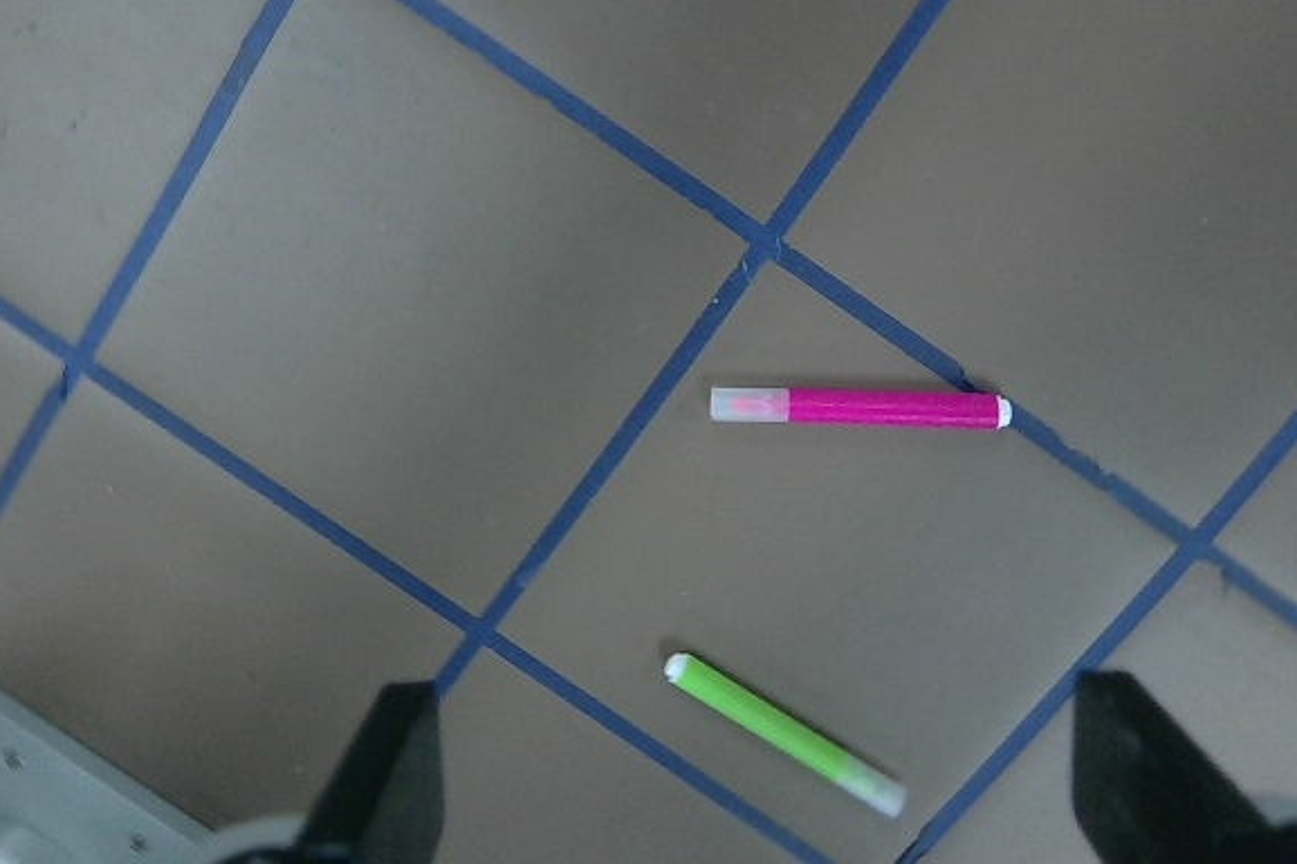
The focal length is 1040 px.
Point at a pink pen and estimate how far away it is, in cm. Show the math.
Pixel: (860, 409)
Edges: (712, 403), (1010, 412)
Apparent span = √((1010 − 712)² + (412 − 403)²) = 298 px
Real span ≈ 13.2 cm
Depth = focal length × real span / apparent span = 1040 × 13.2 / 298 = 46.1 cm
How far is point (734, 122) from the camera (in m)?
0.456
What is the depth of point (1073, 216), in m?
0.450
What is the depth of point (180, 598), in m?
0.531
